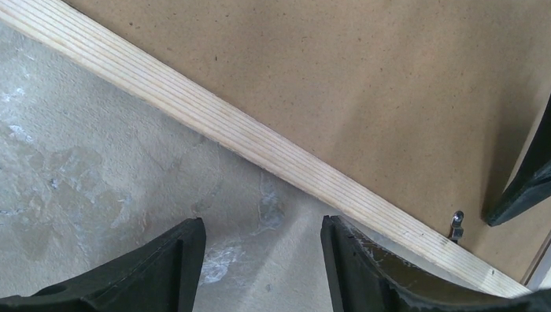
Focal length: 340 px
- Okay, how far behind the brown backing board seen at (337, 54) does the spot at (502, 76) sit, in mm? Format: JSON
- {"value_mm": 33}
